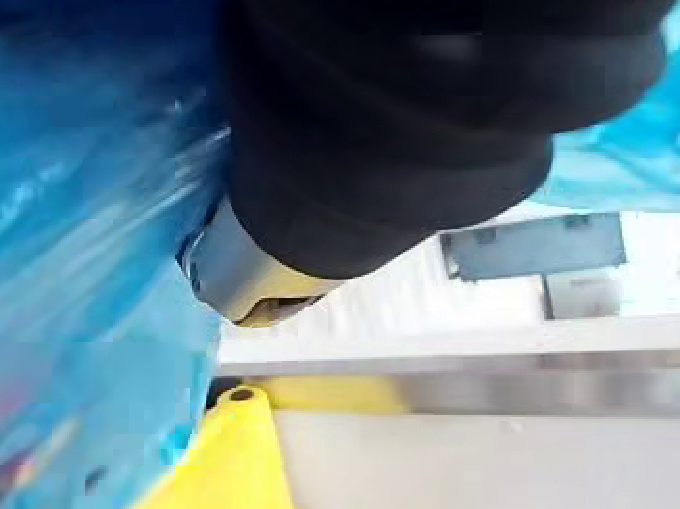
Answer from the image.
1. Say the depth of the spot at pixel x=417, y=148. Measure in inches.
3
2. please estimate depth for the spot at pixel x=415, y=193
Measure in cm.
9
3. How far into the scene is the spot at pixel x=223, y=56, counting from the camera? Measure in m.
0.08
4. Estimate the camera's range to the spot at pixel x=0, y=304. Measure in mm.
106
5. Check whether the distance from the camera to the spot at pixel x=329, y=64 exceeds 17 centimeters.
No
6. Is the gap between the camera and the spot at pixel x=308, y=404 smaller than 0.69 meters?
Yes
